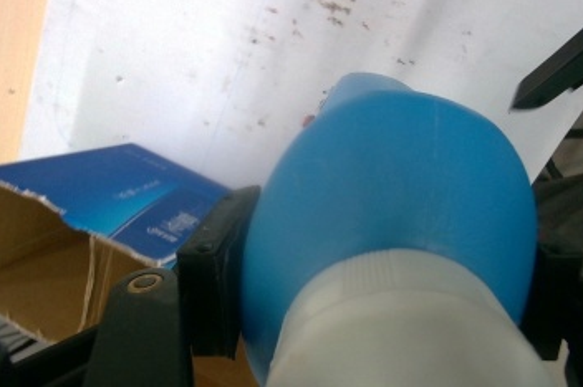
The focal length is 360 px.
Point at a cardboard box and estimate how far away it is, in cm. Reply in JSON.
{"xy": [85, 217], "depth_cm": 23.4}
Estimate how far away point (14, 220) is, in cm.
28.5
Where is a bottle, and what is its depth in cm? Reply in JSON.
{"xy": [396, 197], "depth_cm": 6.8}
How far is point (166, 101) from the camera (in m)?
0.367
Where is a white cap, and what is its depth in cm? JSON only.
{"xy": [396, 321], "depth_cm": 4.8}
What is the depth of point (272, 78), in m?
0.345
